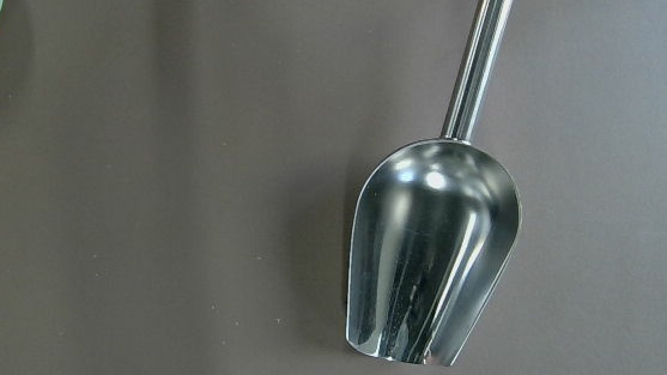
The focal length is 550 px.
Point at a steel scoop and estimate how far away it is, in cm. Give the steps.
Pixel: (436, 223)
Opposite edges: (402, 148), (520, 205)
Size in the image = √((520 - 402)² + (205 - 148)²) = 131 px
Physical size ≈ 7.6 cm
Depth = focal length × physical size / size in the image = 550 × 7.6 / 131 = 31.9 cm
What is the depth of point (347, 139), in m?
0.358
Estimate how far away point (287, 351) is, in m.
0.360
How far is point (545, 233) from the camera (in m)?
0.363
